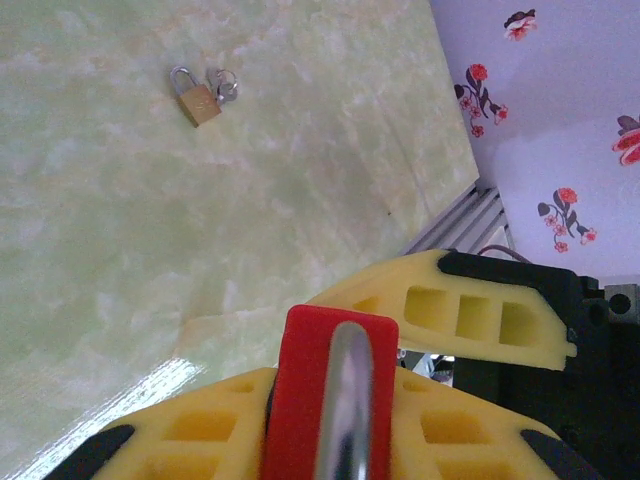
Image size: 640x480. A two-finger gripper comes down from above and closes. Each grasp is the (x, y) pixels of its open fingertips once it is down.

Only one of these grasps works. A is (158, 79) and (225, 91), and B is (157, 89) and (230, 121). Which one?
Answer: B

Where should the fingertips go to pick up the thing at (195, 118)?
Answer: [[174, 121], [217, 94]]

